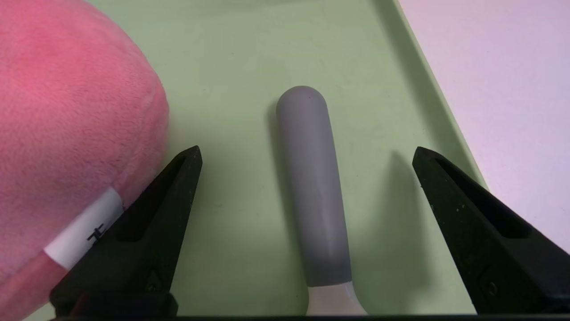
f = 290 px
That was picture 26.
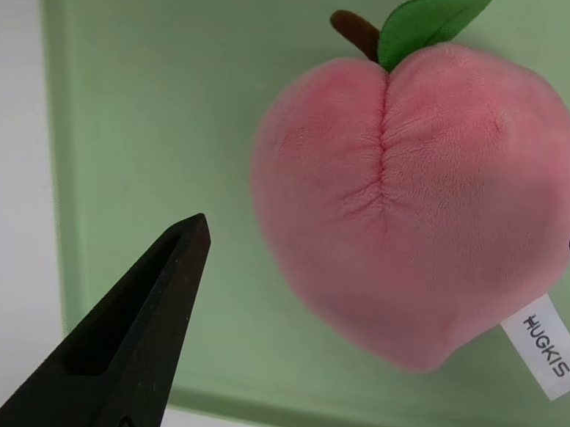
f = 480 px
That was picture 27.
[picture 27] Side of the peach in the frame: right.
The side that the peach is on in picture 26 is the left.
